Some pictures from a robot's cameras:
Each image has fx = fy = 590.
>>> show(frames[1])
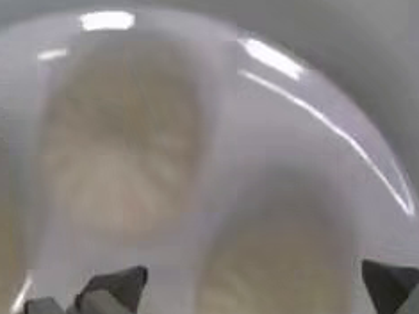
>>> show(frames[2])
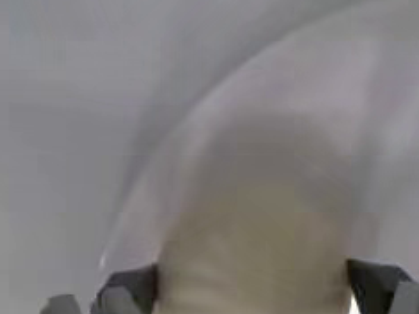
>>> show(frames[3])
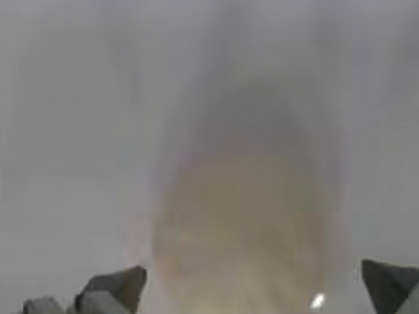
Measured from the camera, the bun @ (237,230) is 27.8cm away.
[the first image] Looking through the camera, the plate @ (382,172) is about 30.4cm away.
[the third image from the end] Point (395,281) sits 20.2cm from the camera.
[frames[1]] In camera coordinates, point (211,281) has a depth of 30.6cm.
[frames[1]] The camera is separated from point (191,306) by 30.4cm.
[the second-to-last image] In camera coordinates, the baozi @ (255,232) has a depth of 25.7cm.
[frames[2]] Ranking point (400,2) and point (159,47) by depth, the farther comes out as point (159,47).
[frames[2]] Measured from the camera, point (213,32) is 26.2cm away.
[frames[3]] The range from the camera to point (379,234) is 28.3cm.
